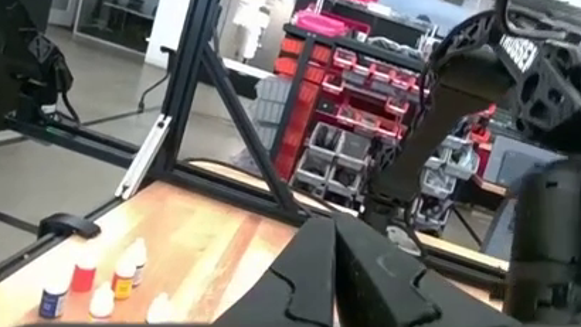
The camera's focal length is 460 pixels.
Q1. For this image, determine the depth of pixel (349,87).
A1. 2.364 m

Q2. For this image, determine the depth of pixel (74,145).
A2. 0.763 m

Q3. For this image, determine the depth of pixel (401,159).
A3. 0.651 m

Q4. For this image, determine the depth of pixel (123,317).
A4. 0.413 m

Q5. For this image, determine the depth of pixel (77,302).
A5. 0.414 m

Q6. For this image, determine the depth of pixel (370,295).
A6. 0.074 m

